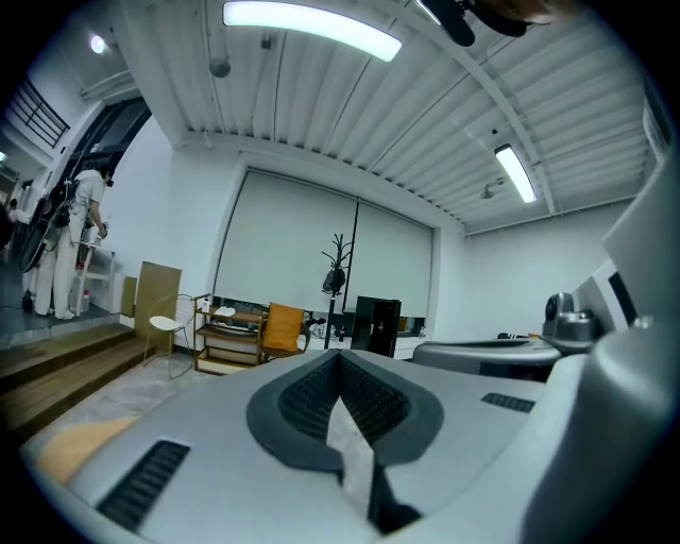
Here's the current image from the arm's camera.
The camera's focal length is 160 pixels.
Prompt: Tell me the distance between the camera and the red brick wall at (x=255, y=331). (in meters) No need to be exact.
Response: No red brick wall in view.

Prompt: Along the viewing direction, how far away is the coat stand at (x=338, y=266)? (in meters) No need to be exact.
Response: 1.9 m.

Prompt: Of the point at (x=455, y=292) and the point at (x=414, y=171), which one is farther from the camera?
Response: The point at (x=455, y=292).

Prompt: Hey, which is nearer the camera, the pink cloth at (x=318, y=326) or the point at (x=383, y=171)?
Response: Pink cloth not visible.

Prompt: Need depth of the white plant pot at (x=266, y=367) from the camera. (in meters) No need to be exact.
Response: White plant pot not visible.

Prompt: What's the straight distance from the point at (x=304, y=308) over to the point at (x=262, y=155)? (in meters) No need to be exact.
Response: 2.2 m.

